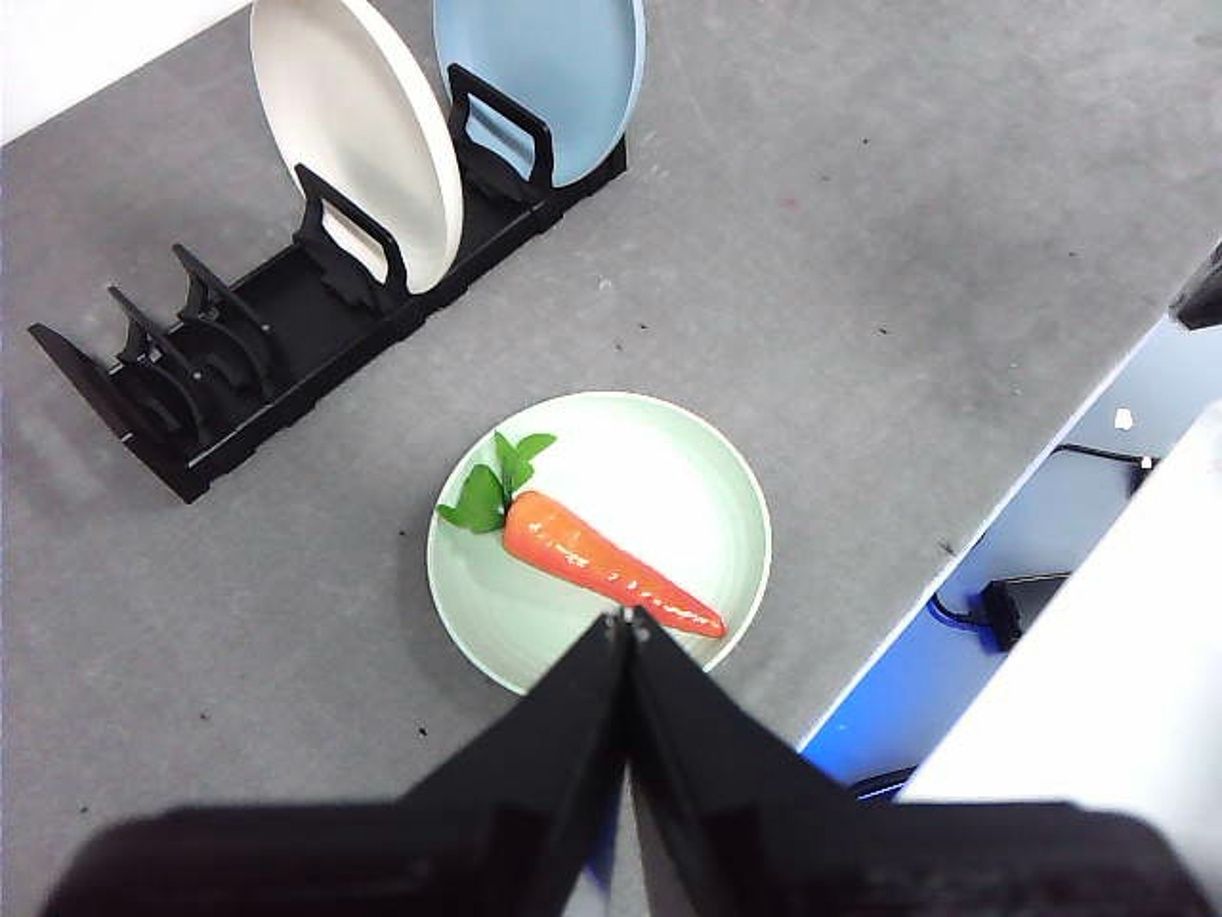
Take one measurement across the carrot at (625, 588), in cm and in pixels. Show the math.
True span ~ 12.5 cm
Edges: (508, 510), (689, 631)
Span in the image = sqrt((689 - 508)**2 + (631 - 510)**2) = 218 px
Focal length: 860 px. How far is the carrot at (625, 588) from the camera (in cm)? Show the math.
Distance from the camera = focal length * true span / span in the image = 860 * 12.5 / 218 = 49.3 cm
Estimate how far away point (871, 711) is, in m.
1.254
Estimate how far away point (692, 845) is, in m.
0.077
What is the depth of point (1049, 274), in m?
0.625
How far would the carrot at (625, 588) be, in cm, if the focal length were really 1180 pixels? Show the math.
Distance from the camera = focal length * true span / span in the image = 1180 * 12.5 / 218 = 67.7 cm
